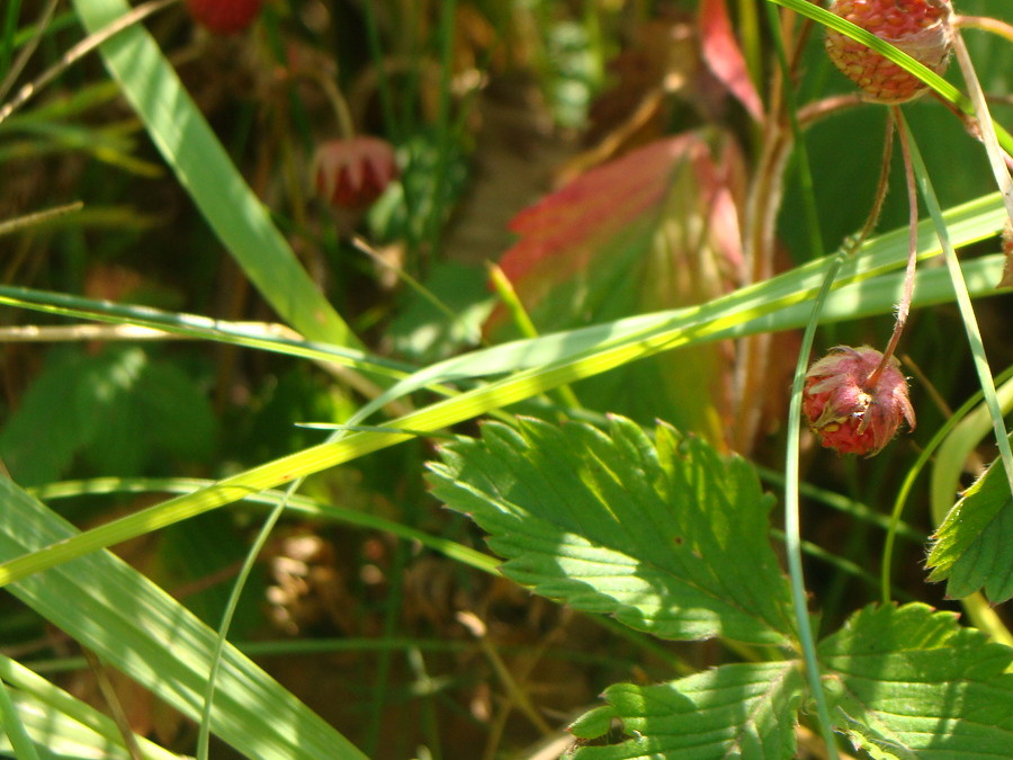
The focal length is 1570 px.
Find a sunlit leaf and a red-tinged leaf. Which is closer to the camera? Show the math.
Sunlit leaf: pixel (626, 526), depth ≈ 15.7 cm
Red-tinged leaf: pixel (637, 268), depth ≈ 20.0 cm
Comparison: 15.7 < 20.0
Closer to the camera: sunlit leaf
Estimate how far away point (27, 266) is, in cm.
23.1
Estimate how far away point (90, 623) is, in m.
0.154
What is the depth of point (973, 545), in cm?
14.7
